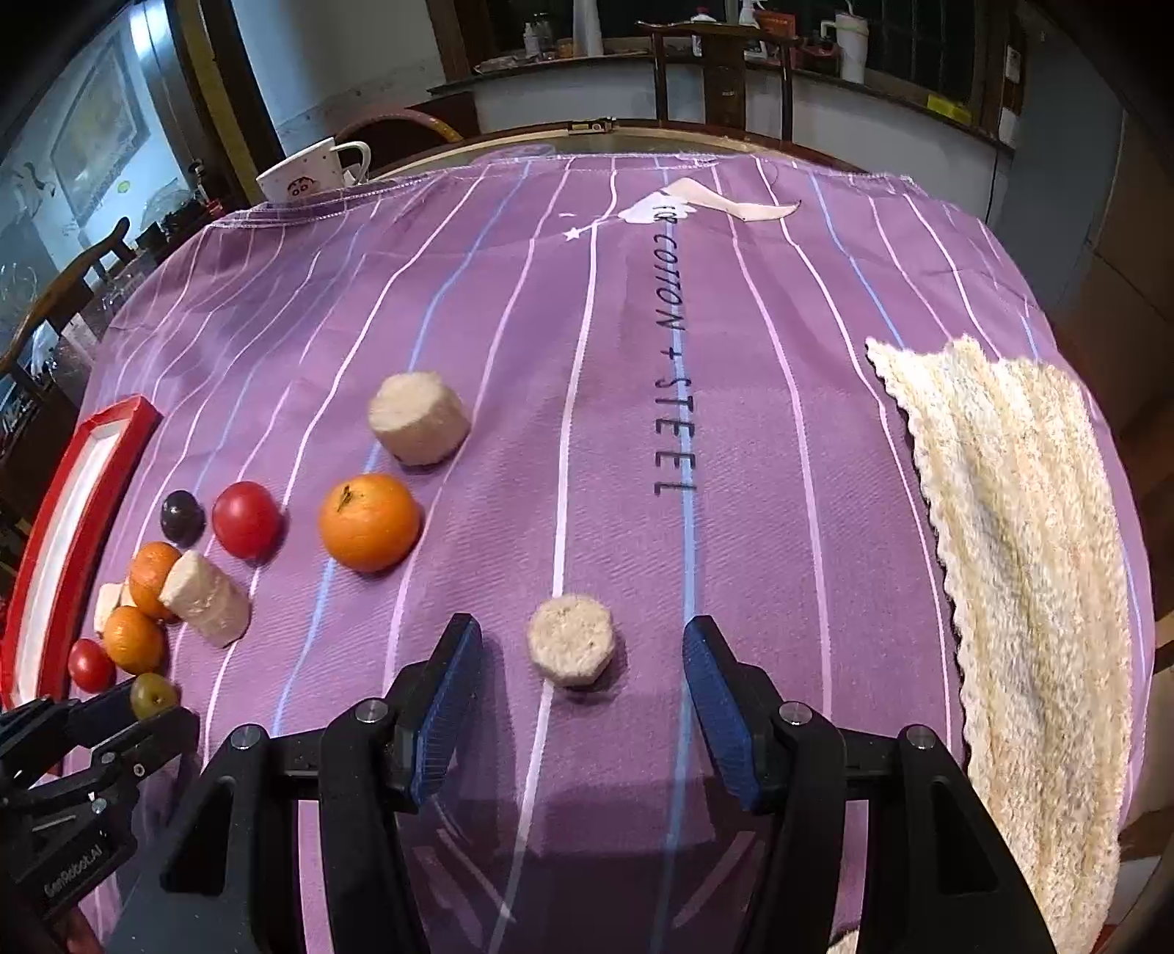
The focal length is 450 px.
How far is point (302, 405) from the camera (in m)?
0.198
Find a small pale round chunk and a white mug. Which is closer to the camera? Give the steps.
Small pale round chunk: at (573, 639), depth ≈ 10.3 cm
White mug: at (312, 173), depth ≈ 32.2 cm
Compare the depths: 10.3 < 32.2
Closer to the camera: small pale round chunk
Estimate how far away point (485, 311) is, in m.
0.214
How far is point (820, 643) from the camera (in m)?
0.116
